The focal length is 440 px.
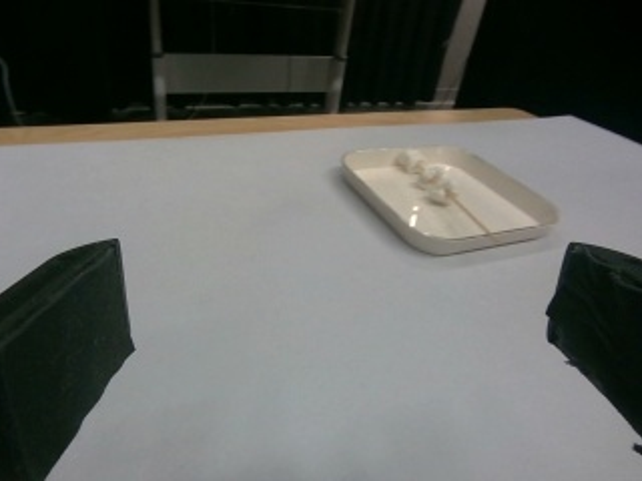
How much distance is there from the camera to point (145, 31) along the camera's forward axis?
62.42 inches

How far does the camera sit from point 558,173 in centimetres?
49.1

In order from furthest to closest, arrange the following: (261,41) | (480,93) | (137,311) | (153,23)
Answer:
(261,41)
(153,23)
(480,93)
(137,311)

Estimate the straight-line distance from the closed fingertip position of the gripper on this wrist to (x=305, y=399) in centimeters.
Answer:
11.8

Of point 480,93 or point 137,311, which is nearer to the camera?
point 137,311

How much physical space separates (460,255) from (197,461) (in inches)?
9.16

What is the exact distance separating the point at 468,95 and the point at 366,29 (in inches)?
49.74

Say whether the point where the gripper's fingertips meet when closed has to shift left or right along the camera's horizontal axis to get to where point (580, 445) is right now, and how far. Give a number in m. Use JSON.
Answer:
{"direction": "right", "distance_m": 0.120}

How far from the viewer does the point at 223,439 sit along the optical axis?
0.611ft

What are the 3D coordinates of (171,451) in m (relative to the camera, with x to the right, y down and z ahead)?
(-0.063, 0.089, 0.178)

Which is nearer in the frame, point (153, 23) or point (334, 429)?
point (334, 429)

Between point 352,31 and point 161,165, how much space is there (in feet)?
6.348

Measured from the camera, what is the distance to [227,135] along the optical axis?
45.8 centimetres

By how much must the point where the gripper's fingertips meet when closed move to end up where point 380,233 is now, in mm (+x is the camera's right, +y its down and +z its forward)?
(42, -13, 226)

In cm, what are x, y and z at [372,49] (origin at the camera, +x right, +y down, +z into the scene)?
(24.9, -94.5, 216.2)

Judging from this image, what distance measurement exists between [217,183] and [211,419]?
0.223m

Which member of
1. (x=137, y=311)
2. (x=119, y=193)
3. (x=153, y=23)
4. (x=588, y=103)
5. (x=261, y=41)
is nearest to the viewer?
(x=137, y=311)

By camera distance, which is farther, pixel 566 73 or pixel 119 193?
pixel 566 73

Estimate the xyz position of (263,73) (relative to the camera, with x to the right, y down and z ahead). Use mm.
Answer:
(-246, -711, 1837)

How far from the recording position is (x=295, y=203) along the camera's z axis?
1.182 feet

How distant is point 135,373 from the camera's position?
0.674 feet

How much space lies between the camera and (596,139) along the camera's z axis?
0.611m

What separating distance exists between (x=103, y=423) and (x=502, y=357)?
0.209 metres

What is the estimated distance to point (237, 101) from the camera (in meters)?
2.131

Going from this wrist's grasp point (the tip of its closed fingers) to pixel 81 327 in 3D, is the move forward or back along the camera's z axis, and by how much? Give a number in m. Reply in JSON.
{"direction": "back", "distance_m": 0.044}

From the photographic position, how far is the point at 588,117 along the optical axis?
2.648 feet

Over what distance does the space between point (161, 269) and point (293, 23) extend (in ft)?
5.903
